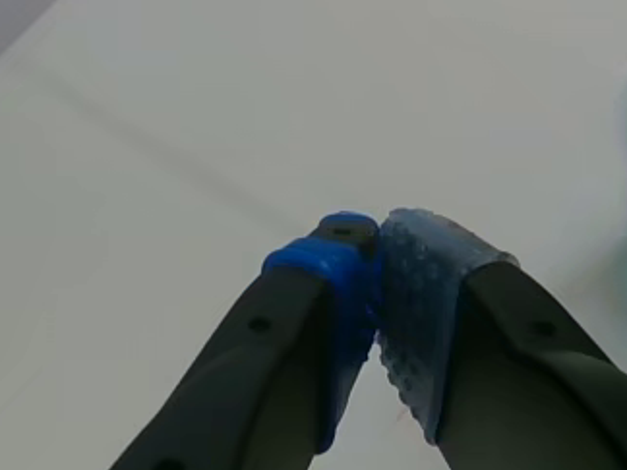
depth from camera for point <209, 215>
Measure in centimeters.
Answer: 35.2 centimeters
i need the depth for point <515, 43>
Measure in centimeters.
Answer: 34.9 centimeters
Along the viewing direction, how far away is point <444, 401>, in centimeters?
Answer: 11.4 centimeters
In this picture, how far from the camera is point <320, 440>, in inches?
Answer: 4.4 inches
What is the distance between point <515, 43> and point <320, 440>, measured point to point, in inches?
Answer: 11.0 inches
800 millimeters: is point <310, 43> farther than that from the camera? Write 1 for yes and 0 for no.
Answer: 0
